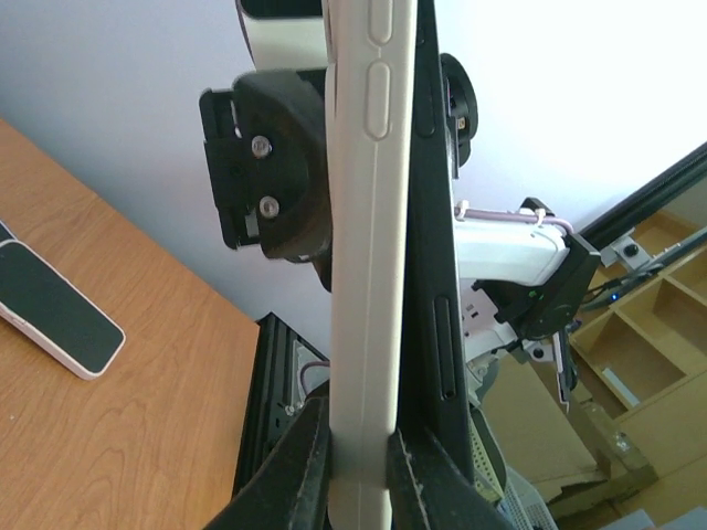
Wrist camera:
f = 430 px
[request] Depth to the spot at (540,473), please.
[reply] It's 3.040 m away.
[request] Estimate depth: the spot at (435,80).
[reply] 0.083 m, roughly.
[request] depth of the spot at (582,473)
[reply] The spot at (582,473) sits about 2.914 m away.
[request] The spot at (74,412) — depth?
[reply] The spot at (74,412) sits about 0.390 m away.
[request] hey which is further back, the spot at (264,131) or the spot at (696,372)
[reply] The spot at (696,372) is farther.
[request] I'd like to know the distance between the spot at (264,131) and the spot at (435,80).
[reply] It's about 0.087 m.
